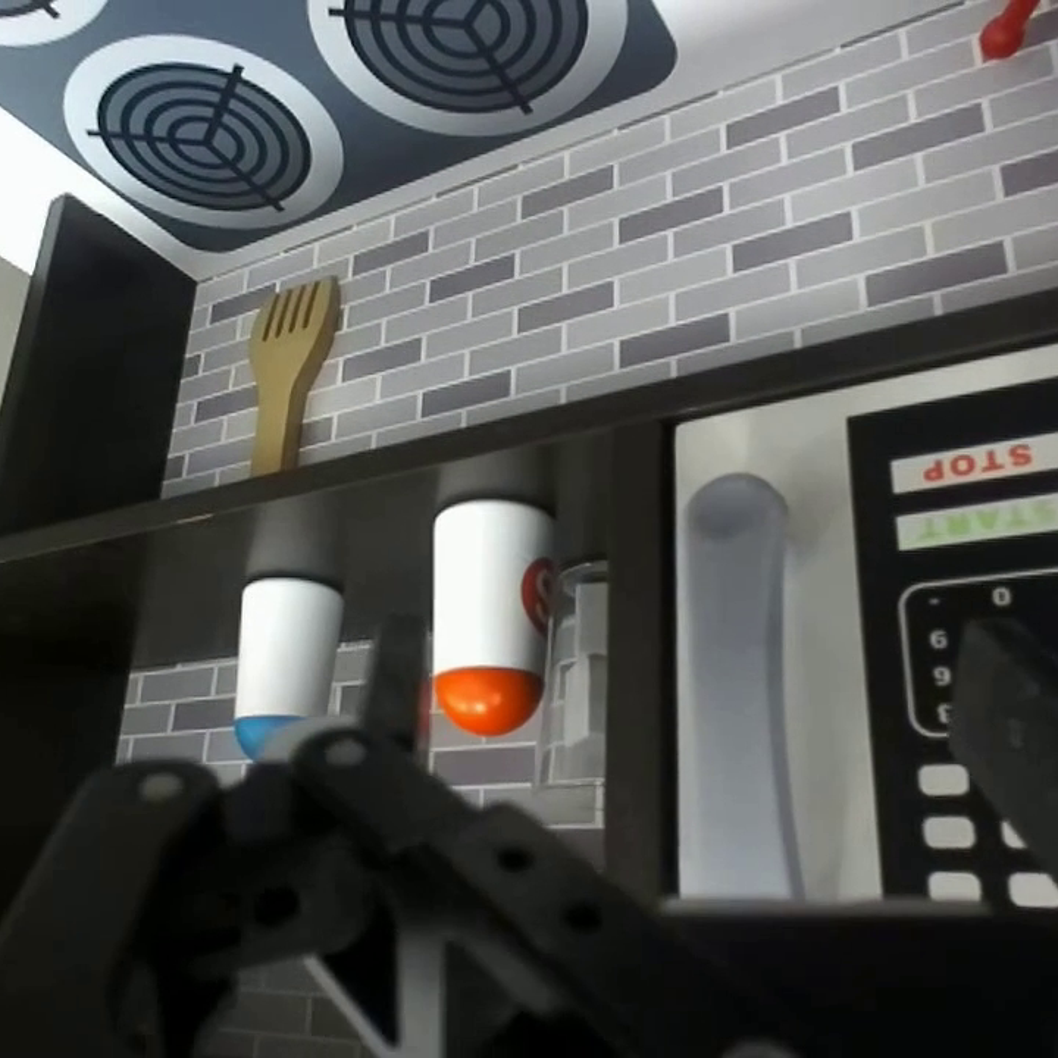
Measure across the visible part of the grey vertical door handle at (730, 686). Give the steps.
Real size ≈ 2.0 cm
Edges: (678, 687), (783, 686)
Size in pixels = √((783 - 678)² + (687 - 686)²) = 105 px
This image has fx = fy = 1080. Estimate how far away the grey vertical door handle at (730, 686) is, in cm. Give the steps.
Depth = focal length × real size / size in pixels = 1080 × 2.0 / 105 = 20.6 cm
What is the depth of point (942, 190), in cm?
35.7
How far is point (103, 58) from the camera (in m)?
0.427
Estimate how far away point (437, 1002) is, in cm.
10.1
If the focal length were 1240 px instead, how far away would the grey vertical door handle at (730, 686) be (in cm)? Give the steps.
Depth = focal length × real size / size in pixels = 1240 × 2.0 / 105 = 23.6 cm
